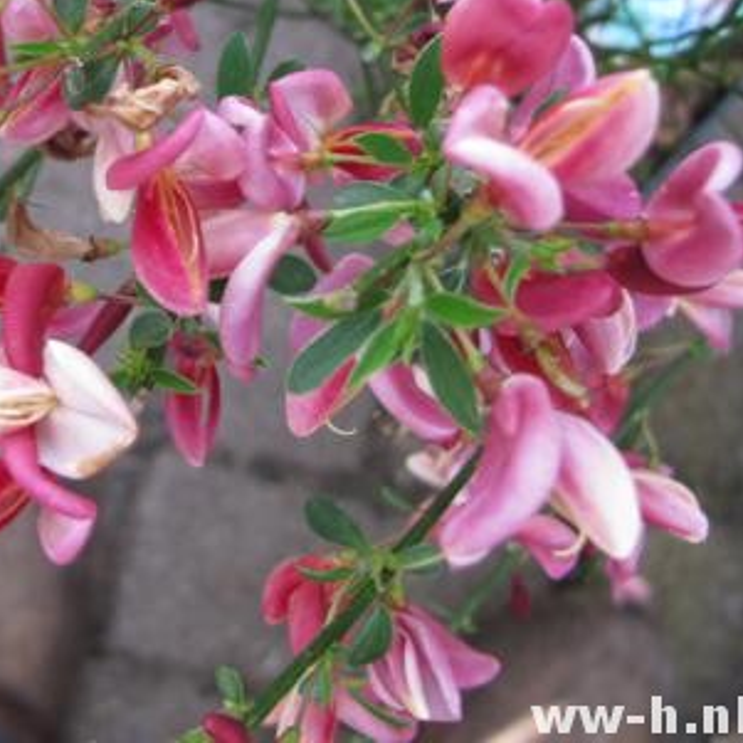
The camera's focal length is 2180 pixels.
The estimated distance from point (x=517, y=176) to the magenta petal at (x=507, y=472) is 3 centimeters.
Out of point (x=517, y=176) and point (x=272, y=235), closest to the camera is point (x=517, y=176).
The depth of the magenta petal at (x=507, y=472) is 21 centimeters.
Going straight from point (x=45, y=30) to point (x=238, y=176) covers 3 centimeters.
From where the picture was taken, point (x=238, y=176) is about 24 centimeters away.
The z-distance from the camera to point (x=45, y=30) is 24 centimeters.
